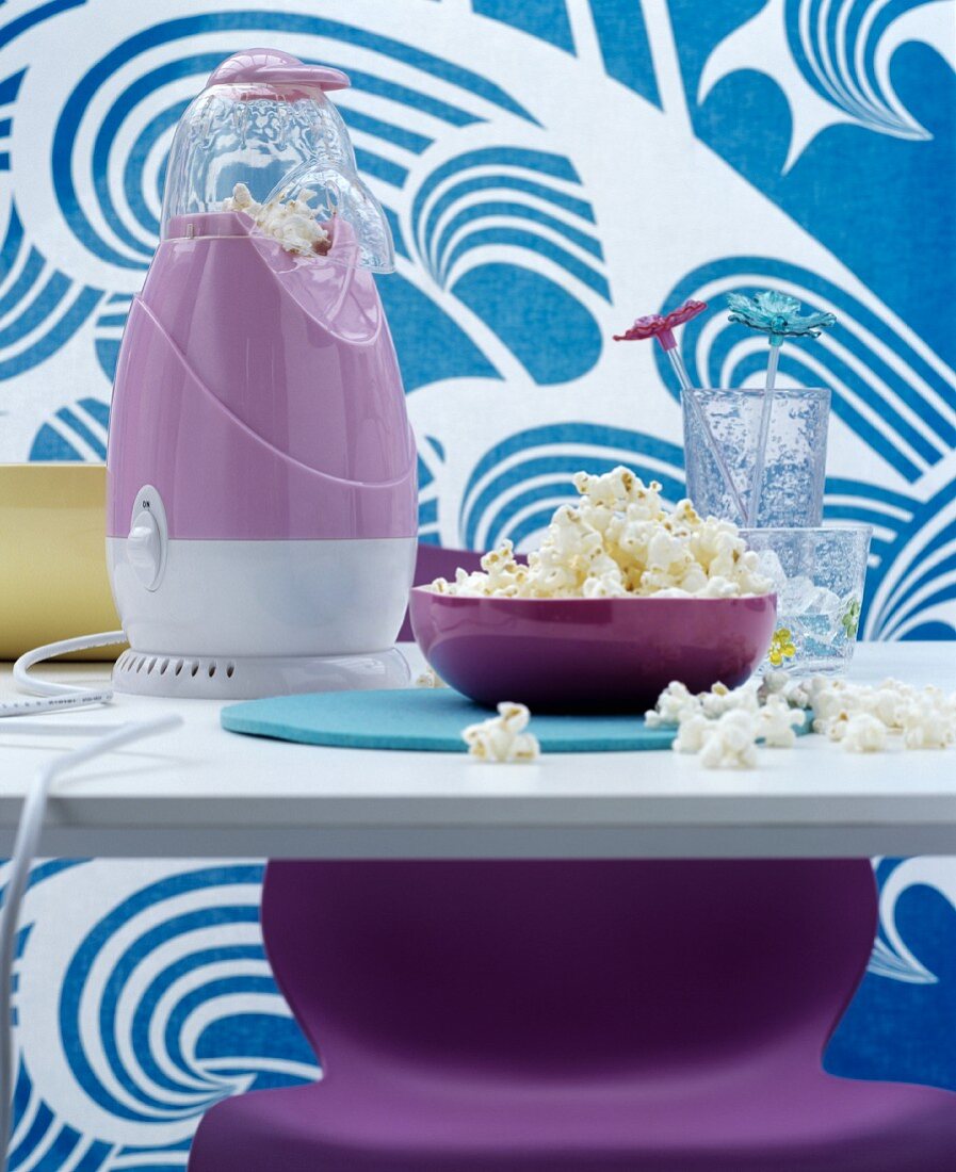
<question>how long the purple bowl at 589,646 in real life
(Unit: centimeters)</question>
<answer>Approximately 19.7 centimeters.</answer>
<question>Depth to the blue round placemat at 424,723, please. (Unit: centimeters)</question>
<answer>Approximately 127.7 centimeters.</answer>
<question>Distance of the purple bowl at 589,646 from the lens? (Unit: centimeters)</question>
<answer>Approximately 128.2 centimeters.</answer>
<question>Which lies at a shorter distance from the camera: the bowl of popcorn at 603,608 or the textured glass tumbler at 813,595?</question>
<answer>The bowl of popcorn.</answer>
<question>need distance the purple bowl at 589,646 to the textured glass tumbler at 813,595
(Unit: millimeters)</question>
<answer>Approximately 305 millimeters.</answer>
